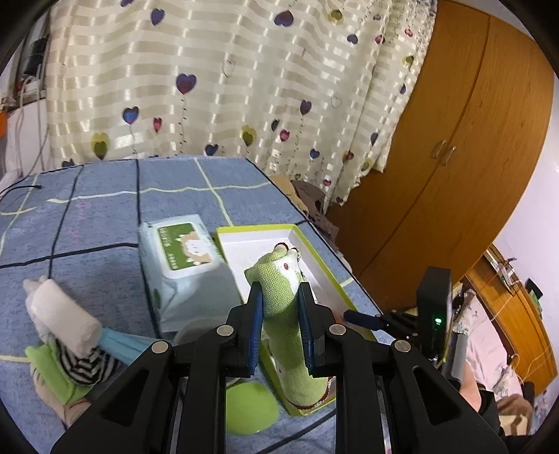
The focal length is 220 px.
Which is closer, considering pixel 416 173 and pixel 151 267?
pixel 151 267

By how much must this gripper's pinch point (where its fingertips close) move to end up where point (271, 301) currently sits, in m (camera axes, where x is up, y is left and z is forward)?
(0.000, 0.003, -0.023)

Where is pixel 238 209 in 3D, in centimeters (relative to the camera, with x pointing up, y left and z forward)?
(5.2, 8.0, 43.5)

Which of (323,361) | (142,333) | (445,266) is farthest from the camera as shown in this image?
(445,266)

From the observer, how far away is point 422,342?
139 millimetres

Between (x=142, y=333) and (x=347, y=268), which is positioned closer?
(x=142, y=333)

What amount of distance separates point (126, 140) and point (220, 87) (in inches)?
11.59

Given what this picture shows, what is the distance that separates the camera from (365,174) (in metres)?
0.974

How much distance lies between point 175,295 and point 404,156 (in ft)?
3.396

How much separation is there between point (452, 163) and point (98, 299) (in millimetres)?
1139

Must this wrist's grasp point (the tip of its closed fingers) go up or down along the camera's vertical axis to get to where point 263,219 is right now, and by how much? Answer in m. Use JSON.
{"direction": "up", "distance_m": 0.064}

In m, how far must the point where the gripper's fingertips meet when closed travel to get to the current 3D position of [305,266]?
0.252

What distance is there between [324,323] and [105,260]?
307 millimetres

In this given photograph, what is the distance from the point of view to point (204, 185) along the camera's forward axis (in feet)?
1.519

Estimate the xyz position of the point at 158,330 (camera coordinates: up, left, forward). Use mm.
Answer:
(-113, 140, 206)

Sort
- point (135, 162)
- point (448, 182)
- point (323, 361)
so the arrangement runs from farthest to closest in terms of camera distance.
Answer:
point (448, 182), point (135, 162), point (323, 361)

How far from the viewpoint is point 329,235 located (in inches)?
39.09

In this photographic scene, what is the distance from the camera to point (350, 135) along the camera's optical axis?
83.4 cm

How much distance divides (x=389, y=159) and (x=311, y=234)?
0.750 metres

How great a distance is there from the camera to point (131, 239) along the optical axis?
27.8cm

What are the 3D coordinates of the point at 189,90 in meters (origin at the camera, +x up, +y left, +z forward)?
(0.411, 0.253, 0.477)

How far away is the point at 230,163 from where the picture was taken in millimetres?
577

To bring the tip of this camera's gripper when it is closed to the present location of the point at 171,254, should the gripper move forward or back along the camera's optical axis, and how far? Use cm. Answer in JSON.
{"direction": "forward", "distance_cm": 8.4}

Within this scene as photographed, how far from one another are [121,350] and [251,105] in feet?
2.303

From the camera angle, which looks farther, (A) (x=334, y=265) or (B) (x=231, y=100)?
(B) (x=231, y=100)

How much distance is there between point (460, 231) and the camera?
673mm

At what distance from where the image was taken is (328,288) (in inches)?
13.25
